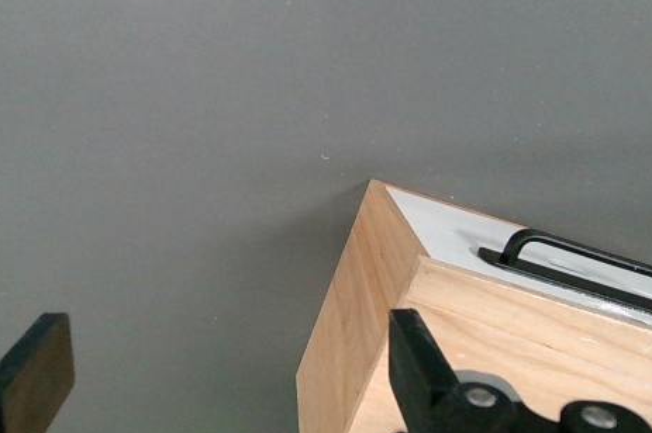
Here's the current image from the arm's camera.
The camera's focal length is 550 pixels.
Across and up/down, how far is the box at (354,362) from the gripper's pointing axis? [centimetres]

Right: 8.4 cm, down: 14.9 cm.

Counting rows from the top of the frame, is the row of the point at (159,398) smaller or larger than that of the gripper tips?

Larger.

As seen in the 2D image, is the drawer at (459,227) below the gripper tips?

No.

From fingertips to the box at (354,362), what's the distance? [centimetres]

Approx. 33.0 cm.

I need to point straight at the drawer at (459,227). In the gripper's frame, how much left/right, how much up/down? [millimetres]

Right: 192 mm, down: 50 mm.

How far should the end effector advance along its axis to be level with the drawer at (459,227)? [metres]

Approx. 0.348 m.

